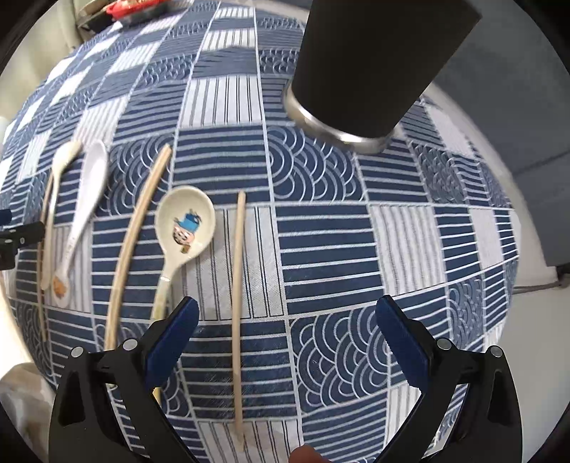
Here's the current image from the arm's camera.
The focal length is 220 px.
What's the camera's distance to the point at column 255, row 175, in cm? Just the number. -> 15.3
What's the depth to the black holder cup near column 370, row 60, in cm? Just the number. -> 9.2
How much is the distance from the point at column 255, row 175 to the black holder cup near column 370, row 60, in cm? Just the number. -> 11.3
How far is the cartoon spoon near column 185, row 221 located from the point at column 206, row 399, in cm? Just the number. -> 12.2
Length of the straight line joining the point at column 382, row 94 and the point at column 260, row 280, in cm? Just the number. -> 15.0
Estimate how far from the lens the cartoon spoon near column 185, row 221 is. In cm, please. Just the number. -> 13.4
